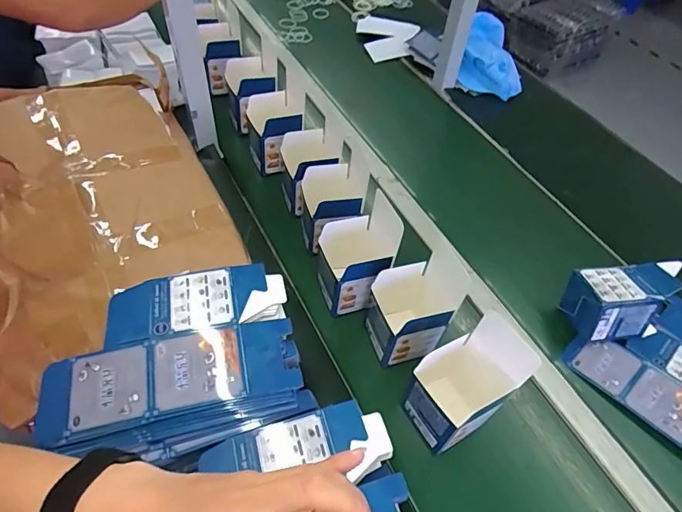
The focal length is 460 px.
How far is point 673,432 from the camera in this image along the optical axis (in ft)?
1.97

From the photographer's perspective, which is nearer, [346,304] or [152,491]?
[152,491]

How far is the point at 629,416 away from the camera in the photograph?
626 millimetres

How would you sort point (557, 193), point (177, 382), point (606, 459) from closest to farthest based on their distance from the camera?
1. point (177, 382)
2. point (606, 459)
3. point (557, 193)

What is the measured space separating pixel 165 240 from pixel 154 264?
0.150ft

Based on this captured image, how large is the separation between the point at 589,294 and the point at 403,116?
0.63 meters

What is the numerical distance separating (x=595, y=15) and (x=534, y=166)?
1535 millimetres

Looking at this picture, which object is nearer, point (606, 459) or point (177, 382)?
point (177, 382)

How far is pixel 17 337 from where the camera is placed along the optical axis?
1.780ft

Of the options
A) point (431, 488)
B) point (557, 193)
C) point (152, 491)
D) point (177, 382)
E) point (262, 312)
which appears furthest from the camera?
point (557, 193)

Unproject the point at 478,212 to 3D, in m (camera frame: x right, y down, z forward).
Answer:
(0.290, -0.092, 0.967)

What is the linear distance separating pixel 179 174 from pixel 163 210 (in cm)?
8.9

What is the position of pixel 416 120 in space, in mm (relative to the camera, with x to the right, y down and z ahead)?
(181, -323, 1093)

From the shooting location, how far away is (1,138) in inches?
27.23

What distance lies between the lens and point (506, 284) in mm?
854

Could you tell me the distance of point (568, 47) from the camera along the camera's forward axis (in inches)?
79.93

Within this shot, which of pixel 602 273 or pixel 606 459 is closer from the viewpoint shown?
pixel 606 459

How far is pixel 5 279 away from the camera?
0.60m

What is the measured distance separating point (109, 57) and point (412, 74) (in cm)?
67.8

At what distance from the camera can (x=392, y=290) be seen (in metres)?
0.70

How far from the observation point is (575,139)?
100.5 centimetres

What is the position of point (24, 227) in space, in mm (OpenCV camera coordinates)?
(-439, -40, 635)

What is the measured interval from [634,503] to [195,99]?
2.934 ft
